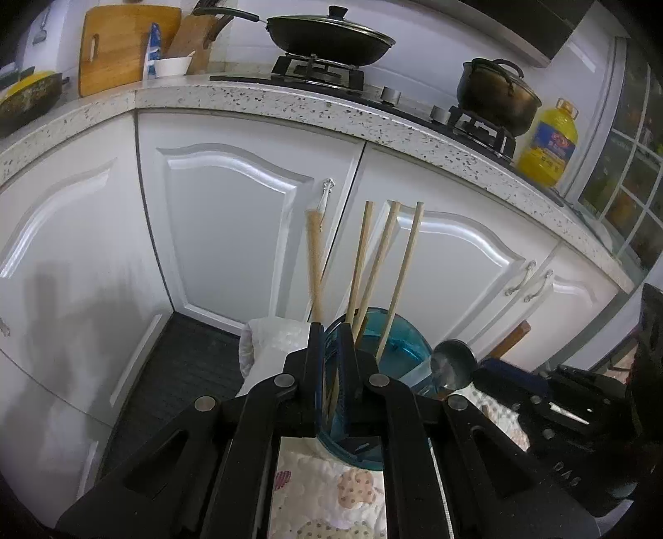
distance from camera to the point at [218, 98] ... 0.290 m
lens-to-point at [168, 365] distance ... 0.655 m
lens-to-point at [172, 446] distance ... 0.048 m
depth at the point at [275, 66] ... 0.492 m
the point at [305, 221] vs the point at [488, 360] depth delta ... 0.307 m
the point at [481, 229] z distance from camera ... 0.392 m
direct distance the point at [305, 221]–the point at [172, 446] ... 0.420 m
